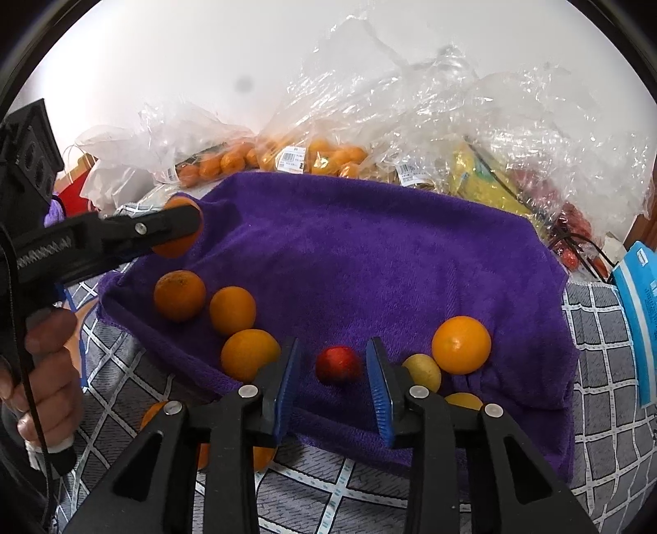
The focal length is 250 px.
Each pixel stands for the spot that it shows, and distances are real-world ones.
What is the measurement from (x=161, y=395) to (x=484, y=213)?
0.298m

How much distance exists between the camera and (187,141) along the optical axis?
0.863 feet

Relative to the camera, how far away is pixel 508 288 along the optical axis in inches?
6.46

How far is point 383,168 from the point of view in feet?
0.849

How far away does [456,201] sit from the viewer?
0.201 meters

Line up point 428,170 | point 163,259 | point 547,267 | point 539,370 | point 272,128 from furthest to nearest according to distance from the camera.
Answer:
point 272,128
point 428,170
point 163,259
point 547,267
point 539,370

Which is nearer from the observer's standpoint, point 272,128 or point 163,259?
point 163,259

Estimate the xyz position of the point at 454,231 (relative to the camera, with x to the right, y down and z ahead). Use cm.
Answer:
(11.0, -4.4, 20.8)

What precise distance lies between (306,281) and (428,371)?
11.2cm

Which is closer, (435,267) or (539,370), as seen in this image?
(539,370)

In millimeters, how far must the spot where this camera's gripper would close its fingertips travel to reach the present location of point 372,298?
59

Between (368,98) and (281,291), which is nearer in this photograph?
(281,291)

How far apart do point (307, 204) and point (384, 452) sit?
0.229 m

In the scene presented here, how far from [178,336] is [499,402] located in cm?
21.9

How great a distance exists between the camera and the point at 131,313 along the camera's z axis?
14.2cm

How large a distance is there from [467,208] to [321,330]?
0.164 metres

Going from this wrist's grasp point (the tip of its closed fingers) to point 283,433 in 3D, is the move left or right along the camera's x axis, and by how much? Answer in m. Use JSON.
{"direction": "left", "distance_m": 0.017}

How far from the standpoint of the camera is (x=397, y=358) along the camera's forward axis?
0.144 m

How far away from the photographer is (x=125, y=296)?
15.7 centimetres

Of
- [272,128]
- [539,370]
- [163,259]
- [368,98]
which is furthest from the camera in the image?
[272,128]

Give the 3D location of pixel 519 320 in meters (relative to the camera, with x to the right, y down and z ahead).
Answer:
(0.131, 0.028, 0.141)

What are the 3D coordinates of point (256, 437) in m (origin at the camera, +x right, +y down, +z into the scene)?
(-0.024, 0.048, 0.064)

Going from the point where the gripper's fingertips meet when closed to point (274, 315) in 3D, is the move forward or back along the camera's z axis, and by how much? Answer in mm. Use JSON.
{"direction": "forward", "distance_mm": 43}

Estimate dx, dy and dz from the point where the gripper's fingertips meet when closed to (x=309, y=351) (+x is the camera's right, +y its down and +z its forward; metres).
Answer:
(-0.016, 0.008, 0.023)

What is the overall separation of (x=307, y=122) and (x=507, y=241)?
11.17 inches

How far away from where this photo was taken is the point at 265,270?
0.202 metres

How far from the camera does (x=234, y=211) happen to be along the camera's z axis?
0.840 feet
